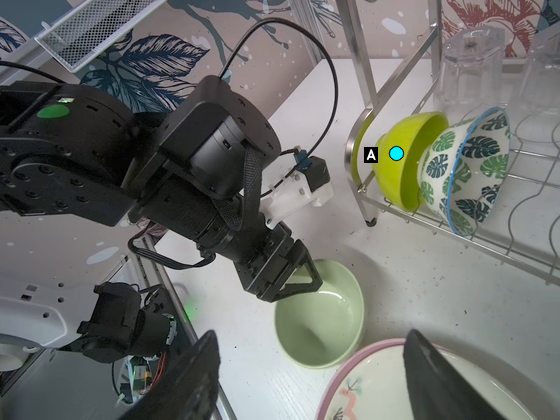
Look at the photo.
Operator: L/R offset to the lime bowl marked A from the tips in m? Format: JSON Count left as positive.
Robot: {"left_m": -0.092}
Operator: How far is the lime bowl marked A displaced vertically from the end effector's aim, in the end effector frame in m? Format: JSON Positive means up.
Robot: {"up_m": 0.023}
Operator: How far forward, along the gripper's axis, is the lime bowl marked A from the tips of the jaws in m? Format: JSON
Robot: {"answer_m": 0.185}
